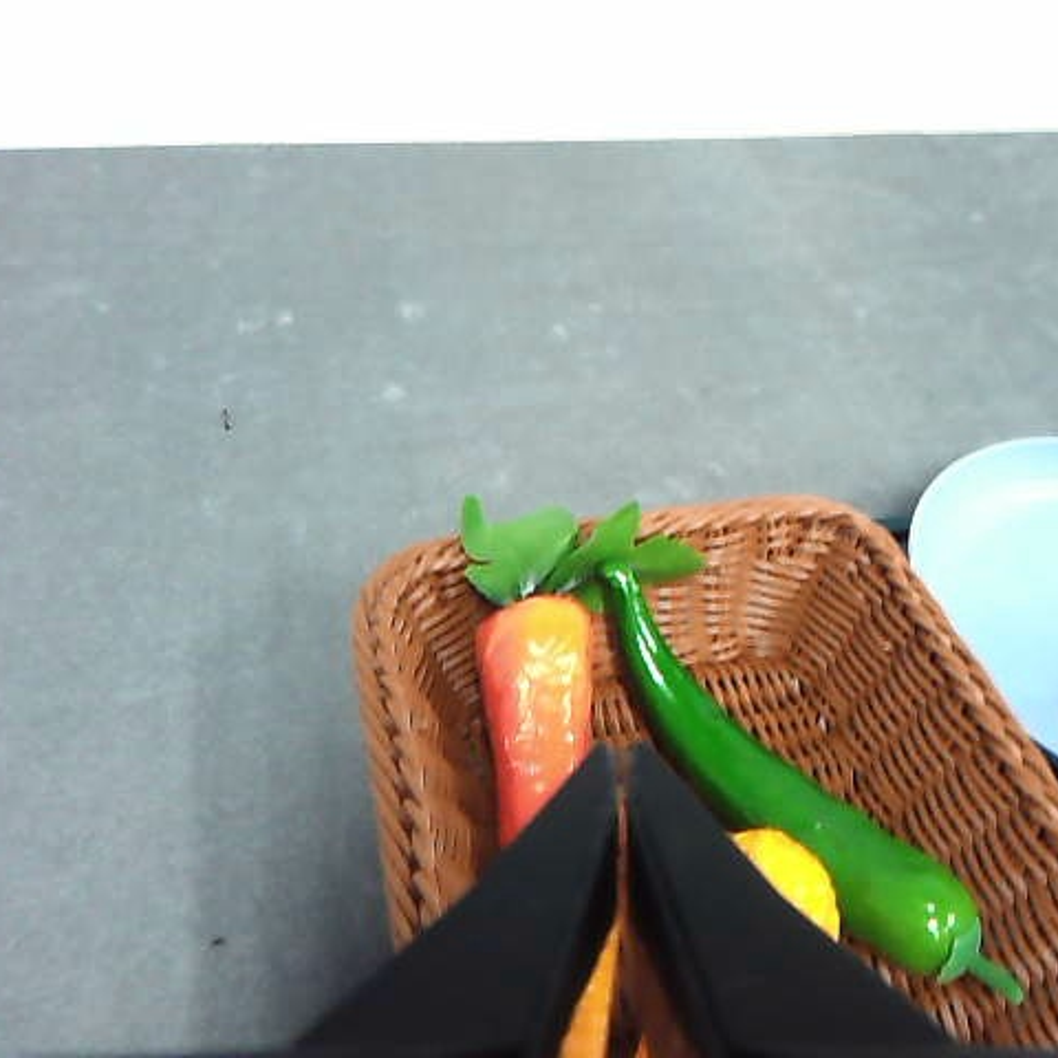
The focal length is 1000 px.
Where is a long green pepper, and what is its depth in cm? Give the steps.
Location: (907, 904)
Opposite edges: (618, 638), (971, 973)
Apparent size = sqrt((971 - 618)^2 + (973 - 638)^2) = 487 px
Actual size: about 14.7 cm
Distance = focal length * actual size / apparent size = 1000 * 14.7 / 487 = 30.2 cm
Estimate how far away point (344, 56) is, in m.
0.651
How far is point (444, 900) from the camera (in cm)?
26.1
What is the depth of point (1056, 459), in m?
0.492
